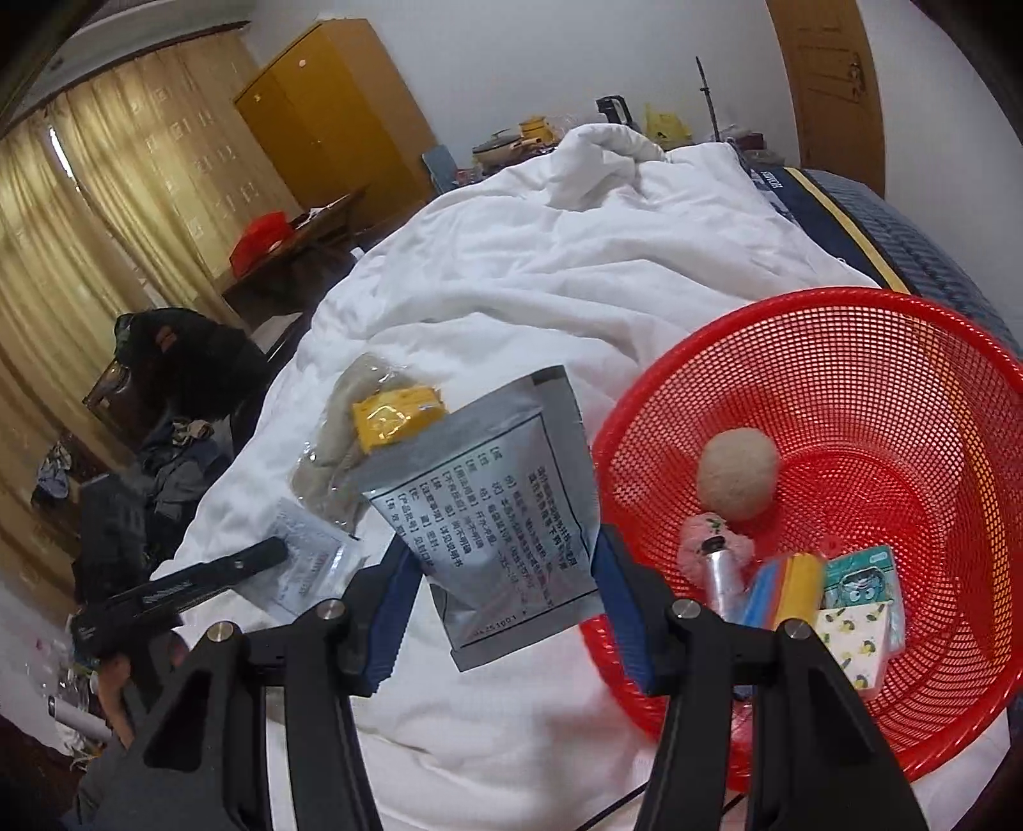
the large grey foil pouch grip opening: 2 in.
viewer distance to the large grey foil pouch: 4 in.
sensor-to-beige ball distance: 9 in.
